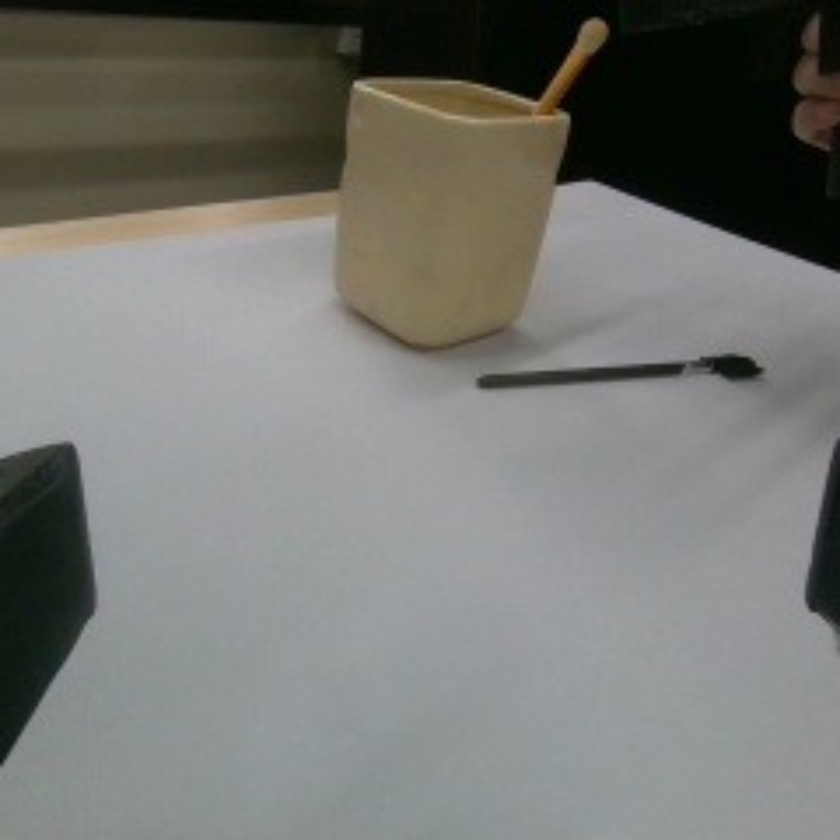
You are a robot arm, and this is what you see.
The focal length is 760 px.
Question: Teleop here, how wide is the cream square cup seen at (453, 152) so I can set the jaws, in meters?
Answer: 0.099

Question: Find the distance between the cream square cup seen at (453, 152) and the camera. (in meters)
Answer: 0.316

